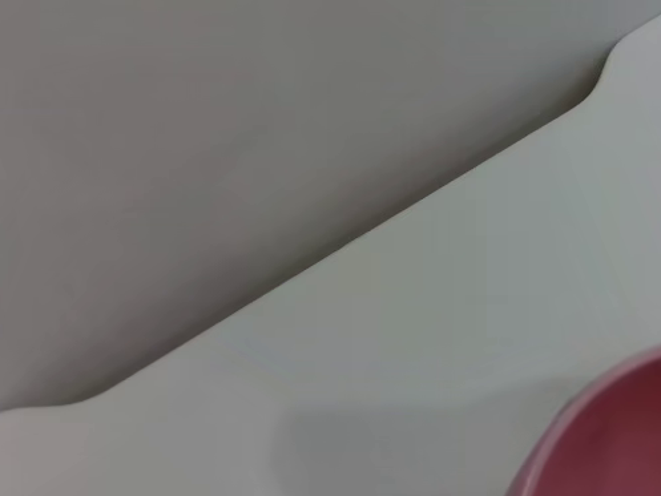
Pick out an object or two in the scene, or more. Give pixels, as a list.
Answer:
- bowl (628, 458)

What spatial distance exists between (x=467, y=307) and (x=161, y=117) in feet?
0.554

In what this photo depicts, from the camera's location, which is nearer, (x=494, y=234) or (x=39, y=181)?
(x=39, y=181)

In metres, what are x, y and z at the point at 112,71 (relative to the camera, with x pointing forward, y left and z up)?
(0.306, 0.083, 0.068)

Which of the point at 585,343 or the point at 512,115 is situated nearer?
the point at 585,343

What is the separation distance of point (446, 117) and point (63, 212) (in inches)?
8.41

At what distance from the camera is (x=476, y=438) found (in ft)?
1.156

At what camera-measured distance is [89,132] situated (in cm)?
31.9

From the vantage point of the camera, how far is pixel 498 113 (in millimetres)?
470

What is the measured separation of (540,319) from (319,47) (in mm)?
160

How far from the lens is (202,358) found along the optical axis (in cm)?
39.8

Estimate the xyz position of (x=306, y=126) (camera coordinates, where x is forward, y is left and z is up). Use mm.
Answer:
(388, 11, 58)

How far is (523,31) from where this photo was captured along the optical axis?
433mm

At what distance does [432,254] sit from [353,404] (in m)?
0.091

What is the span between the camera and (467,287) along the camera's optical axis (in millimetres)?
398

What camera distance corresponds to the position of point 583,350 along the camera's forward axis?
36.9 centimetres

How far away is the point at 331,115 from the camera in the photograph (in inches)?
15.44

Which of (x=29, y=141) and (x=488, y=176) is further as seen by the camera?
(x=488, y=176)
